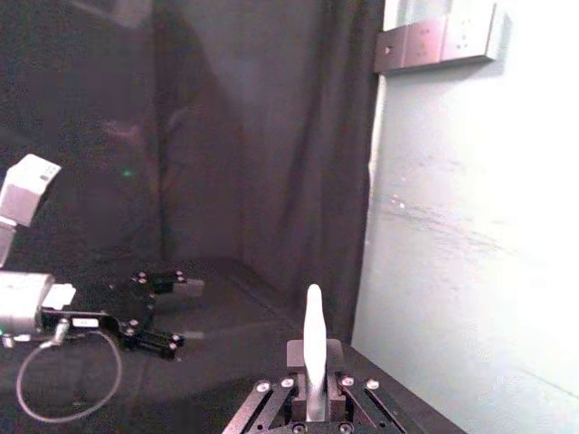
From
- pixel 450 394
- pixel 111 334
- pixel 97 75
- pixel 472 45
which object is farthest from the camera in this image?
pixel 450 394

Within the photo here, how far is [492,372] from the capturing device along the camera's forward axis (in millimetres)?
666

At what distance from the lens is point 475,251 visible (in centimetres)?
68.9

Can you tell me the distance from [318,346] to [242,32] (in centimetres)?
78.1

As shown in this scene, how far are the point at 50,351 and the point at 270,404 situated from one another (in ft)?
1.478

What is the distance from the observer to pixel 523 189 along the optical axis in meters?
0.614

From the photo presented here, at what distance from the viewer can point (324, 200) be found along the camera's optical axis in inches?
35.35

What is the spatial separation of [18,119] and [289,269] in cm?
66.2

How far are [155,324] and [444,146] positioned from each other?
64.5 cm

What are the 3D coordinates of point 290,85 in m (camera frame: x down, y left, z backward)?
(-0.310, -0.005, -0.830)

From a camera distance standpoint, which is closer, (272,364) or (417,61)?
(272,364)

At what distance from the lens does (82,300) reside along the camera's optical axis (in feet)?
1.155

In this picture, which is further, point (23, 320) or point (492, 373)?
point (492, 373)

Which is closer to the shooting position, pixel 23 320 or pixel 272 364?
pixel 23 320

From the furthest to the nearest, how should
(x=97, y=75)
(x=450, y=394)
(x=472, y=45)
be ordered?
1. (x=450, y=394)
2. (x=97, y=75)
3. (x=472, y=45)

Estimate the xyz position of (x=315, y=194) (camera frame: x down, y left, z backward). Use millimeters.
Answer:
(-58, -66, -895)

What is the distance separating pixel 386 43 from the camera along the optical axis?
0.803m

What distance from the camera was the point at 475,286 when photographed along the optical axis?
69.0cm

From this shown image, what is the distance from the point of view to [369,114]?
0.860 meters

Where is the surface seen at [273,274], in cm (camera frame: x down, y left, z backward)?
(14.8, 4.0, -93.2)

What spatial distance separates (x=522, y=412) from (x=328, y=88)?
2.492 ft

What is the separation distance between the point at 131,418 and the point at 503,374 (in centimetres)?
63.2

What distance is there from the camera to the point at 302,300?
3.151 feet
